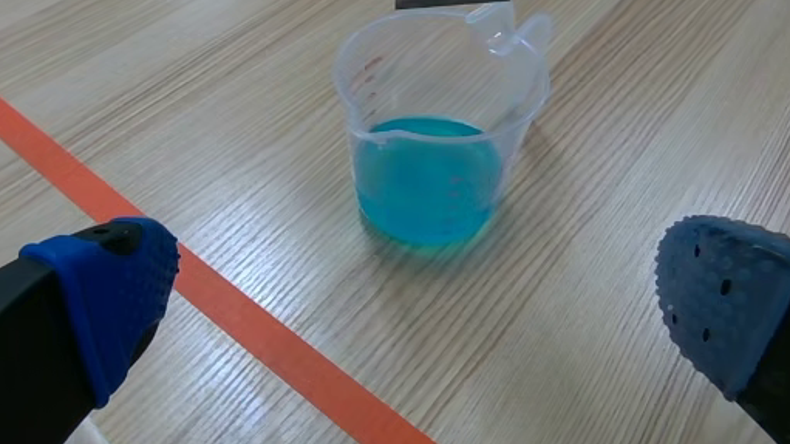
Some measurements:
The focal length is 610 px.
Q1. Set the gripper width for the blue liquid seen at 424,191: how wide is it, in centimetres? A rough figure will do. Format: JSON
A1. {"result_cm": 7}

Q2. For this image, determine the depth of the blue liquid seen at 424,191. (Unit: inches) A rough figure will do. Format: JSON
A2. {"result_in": 11}

